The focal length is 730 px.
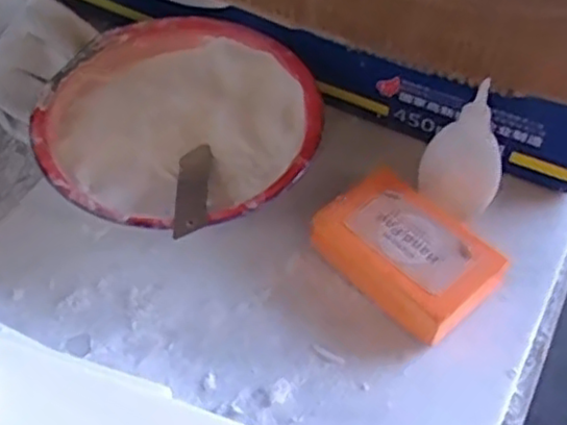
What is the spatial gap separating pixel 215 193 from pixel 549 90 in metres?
0.19

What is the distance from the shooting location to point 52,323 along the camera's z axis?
39.5 centimetres

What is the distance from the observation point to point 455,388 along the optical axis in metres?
0.38

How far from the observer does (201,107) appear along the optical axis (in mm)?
453

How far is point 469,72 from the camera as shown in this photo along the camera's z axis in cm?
41.6

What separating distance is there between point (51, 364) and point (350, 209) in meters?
0.18

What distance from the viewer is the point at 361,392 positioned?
0.38 m

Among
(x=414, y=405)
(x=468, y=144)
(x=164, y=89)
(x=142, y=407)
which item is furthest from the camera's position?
(x=164, y=89)

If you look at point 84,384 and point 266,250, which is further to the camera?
point 266,250

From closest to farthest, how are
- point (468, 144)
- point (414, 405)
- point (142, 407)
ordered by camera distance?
point (142, 407)
point (414, 405)
point (468, 144)

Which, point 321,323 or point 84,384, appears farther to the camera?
point 321,323

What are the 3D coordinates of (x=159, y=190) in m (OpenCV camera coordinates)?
(-0.072, -0.013, 0.422)

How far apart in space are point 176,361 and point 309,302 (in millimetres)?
82

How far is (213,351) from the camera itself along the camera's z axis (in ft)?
1.29

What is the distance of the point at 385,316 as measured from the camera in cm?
40.9

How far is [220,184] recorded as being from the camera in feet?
1.38

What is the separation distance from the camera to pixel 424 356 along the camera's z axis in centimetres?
38.9

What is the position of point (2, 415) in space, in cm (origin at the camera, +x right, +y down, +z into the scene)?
(-11.1, 8.0, 28.3)

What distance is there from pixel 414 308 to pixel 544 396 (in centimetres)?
96.9

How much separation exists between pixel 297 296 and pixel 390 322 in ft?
0.18

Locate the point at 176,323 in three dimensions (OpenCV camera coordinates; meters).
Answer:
(-0.059, 0.062, 0.401)
